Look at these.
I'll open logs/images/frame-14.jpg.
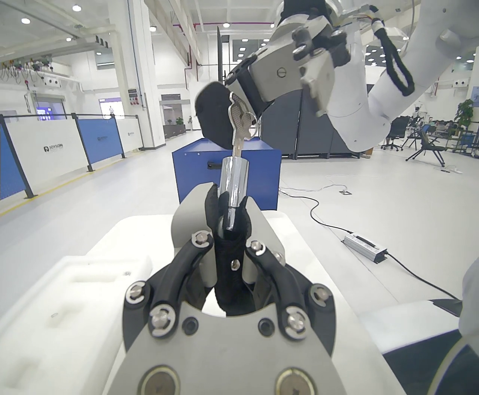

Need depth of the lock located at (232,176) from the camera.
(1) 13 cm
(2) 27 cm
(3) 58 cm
1

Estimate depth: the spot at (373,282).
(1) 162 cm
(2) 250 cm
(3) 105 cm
3

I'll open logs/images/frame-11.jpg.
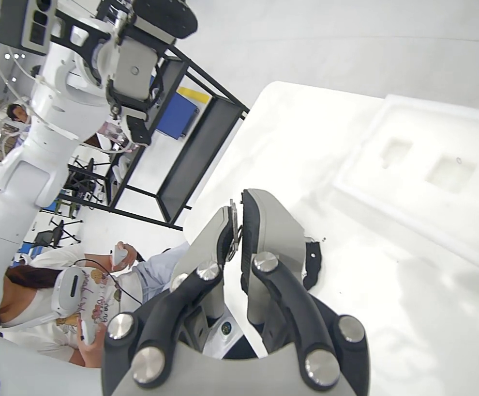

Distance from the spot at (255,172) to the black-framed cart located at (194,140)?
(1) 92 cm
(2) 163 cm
1

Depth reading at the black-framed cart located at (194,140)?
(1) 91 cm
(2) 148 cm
2

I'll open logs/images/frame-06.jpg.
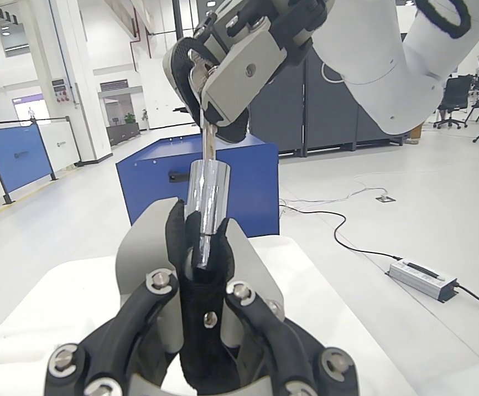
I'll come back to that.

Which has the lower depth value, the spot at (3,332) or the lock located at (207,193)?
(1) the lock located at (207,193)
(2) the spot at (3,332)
1

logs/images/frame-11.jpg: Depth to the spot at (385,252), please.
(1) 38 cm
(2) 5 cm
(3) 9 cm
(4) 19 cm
1

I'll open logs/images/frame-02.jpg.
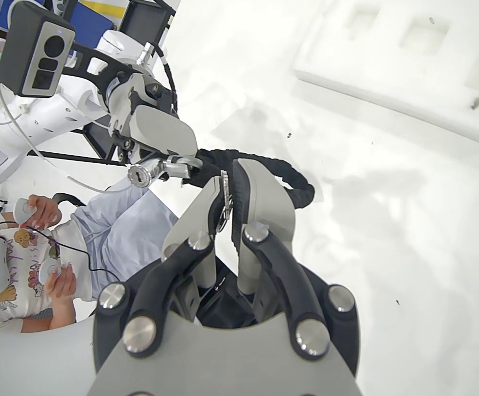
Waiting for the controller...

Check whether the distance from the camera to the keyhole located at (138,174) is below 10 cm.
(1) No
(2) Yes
1

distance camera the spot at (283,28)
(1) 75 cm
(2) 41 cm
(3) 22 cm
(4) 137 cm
2

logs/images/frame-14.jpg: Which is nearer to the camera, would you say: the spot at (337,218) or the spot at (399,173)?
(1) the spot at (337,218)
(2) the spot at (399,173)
1

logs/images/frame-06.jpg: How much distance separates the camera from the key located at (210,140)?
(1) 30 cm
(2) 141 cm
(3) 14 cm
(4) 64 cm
3

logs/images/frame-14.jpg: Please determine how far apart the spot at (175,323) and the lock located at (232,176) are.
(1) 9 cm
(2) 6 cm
1

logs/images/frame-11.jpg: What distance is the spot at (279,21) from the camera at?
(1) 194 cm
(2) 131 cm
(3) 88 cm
1

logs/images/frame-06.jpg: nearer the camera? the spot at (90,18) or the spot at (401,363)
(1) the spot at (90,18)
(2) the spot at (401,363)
2

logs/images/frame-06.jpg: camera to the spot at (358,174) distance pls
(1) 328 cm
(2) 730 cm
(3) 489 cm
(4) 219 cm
1

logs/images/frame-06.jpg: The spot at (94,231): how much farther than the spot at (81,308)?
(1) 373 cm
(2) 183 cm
2

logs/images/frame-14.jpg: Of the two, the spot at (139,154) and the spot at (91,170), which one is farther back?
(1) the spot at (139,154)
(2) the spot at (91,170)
1

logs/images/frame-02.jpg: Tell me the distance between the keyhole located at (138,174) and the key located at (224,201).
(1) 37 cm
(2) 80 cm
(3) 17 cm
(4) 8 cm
4

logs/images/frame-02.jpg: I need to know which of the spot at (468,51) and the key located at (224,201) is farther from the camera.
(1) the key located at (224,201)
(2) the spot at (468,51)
2

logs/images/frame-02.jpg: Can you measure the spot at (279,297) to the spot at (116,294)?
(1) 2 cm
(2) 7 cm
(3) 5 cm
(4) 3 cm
3

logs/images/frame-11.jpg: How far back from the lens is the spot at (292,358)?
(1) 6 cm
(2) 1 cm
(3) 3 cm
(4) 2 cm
1

